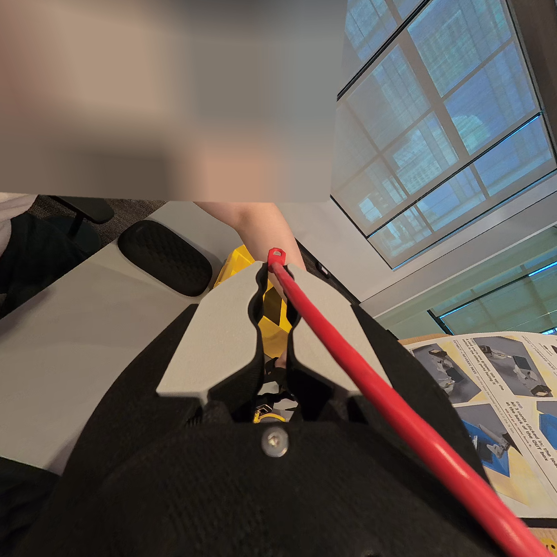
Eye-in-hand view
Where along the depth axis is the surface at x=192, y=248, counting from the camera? That's 53.6 centimeters.
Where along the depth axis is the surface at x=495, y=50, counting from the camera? That's 215.0 centimeters.
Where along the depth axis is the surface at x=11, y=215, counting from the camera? That's 28.5 centimeters.
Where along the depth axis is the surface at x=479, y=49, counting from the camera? That's 215.8 centimeters.
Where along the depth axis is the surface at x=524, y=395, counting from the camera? That's 39.2 centimeters.
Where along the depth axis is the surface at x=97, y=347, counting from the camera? That's 31.6 centimeters.
